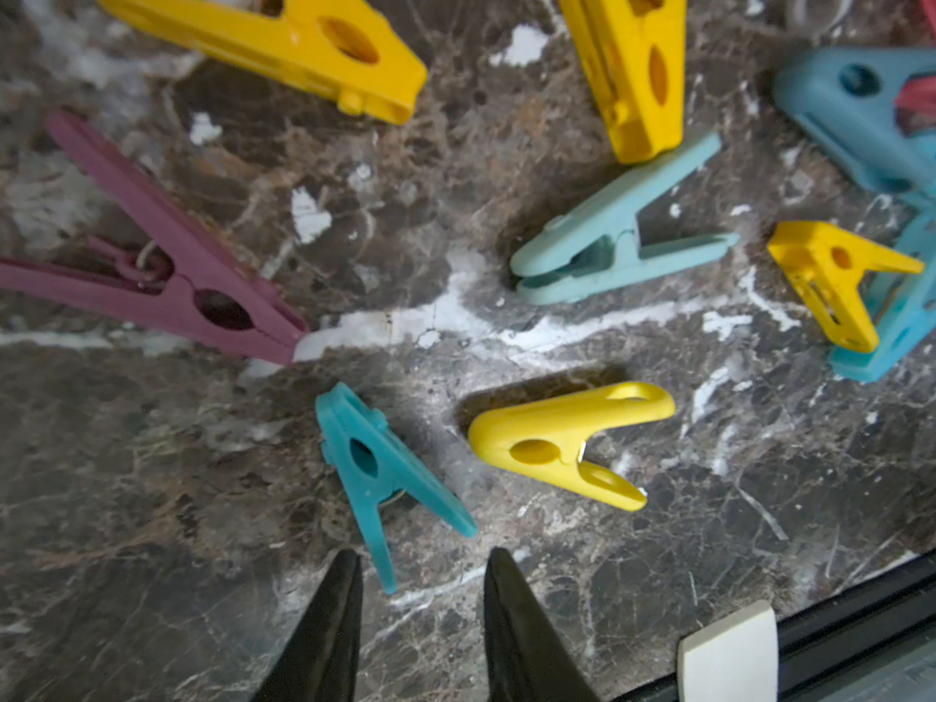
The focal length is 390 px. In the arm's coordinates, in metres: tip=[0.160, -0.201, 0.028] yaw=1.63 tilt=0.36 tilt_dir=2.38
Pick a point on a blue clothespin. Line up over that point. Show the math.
Blue clothespin: at (588, 257)
Where the gripper would land: (402, 519)
Gap right in the image ≈ 0.047 m
Gap up in the image ≈ 0.069 m
Image right, in the arm's axes = (cos(yaw), sin(yaw)) = (cos(1.63), sin(1.63)) = (-0.059, 0.998)
Image up, in the arm's axes = (-sin(yaw), cos(yaw)) = (-0.998, -0.059)
Move = gap right · image right + gap up · image up = 0.047 · (-0.059, 0.998) + 0.069 · (-0.998, -0.059) = (-0.072, 0.043) m
Target = tip + move = (0.160, -0.201) + (-0.072, 0.043) = (0.088, -0.158) m
Distance to move = √((-0.072)² + 0.043²) = 0.084 m
Lined up before the move (within 0.02 m)? 0.084 ≥ 0.02, so no
